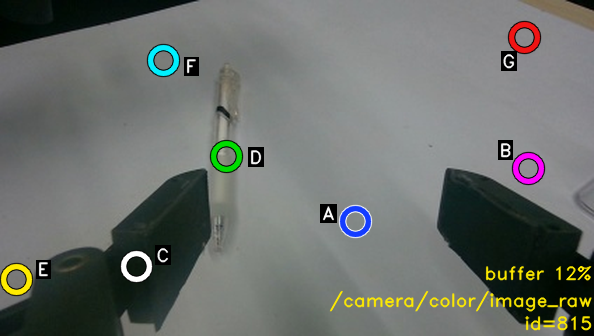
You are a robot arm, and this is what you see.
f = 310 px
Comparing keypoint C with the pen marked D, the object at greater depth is the pen marked D.
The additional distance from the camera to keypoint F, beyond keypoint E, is 4.2 inches.
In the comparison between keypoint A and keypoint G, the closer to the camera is keypoint A.
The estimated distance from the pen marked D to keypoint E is 4.5 inches.
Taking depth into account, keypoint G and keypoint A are 9.9 inches apart.
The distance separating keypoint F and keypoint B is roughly 10.6 inches.
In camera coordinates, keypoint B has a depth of 7.0 inches.
